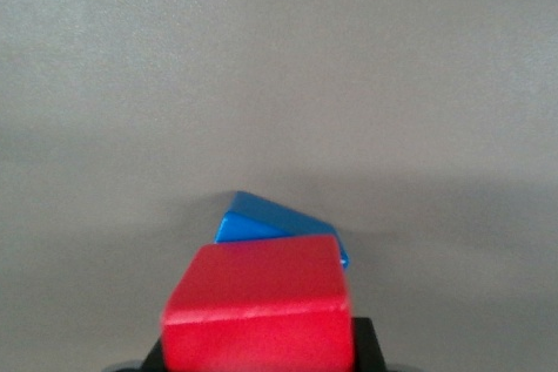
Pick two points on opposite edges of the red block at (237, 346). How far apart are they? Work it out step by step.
Physical span ~ 5.0 cm
Edge pixels: (163, 346), (353, 346)
Span in pixels = 353 - 163 = 190 px
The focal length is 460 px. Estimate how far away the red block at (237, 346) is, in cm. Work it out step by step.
Depth = focal length * physical span / span in pixels = 460 * 5.0 / 190 = 12.1 cm
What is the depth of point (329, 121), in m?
0.21
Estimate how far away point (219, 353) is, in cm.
12.1
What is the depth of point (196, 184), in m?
0.21
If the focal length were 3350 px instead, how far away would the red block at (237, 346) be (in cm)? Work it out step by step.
Depth = focal length * physical span / span in pixels = 3350 * 5.0 / 190 = 88.2 cm
